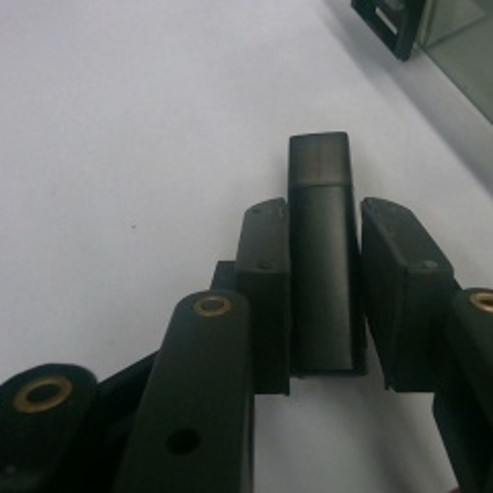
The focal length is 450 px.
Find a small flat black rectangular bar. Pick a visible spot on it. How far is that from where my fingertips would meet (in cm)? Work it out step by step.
Where the fingertips would meet: pixel (328, 272), depth: about 11.2 cm
Small flat black rectangular bar: pixel (325, 251), depth: about 9.7 cm
Ahead = object depth - fingertip depth = 9.7 - 11.2 = -1.5 cm
Right of the fingertips: about -0.2 cm
Down from the fingertips: about -0.5 cm
Total distance = sqrt(ahead^2 + right^2 + down^2) = sqrt((-1.5)^2 + (-0.2)^2 + (-0.5)^2) = 1.6 cm
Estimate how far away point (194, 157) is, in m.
0.14
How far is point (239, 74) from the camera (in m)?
0.14
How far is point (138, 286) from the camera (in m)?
0.12
